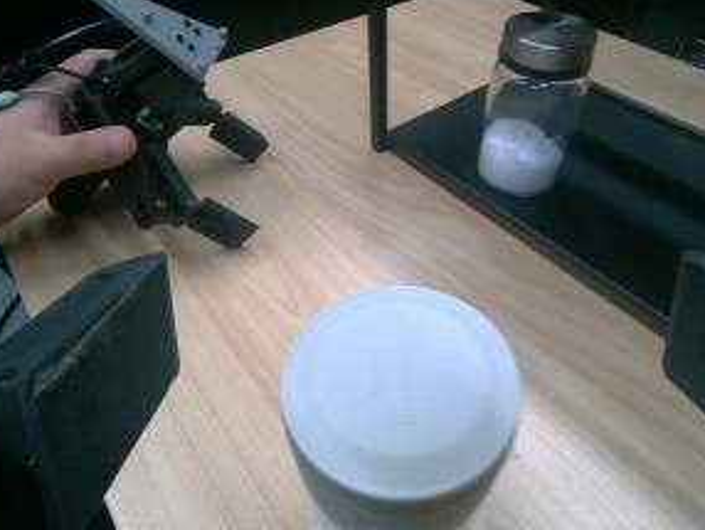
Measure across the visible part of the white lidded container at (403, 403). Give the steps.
True span ≈ 5.1 cm
Opposite edges: (282, 407), (521, 407)
Apparent span = 521 − 282 = 239 px
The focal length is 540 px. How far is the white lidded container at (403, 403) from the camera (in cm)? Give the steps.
Depth = focal length × true span / apparent span = 540 × 5.1 / 239 = 11.5 cm
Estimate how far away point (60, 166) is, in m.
0.278
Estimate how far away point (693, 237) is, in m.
0.328
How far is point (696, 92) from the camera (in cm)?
48.1
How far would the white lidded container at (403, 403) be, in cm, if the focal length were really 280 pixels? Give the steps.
Depth = focal length × true span / apparent span = 280 × 5.1 / 239 = 6.0 cm
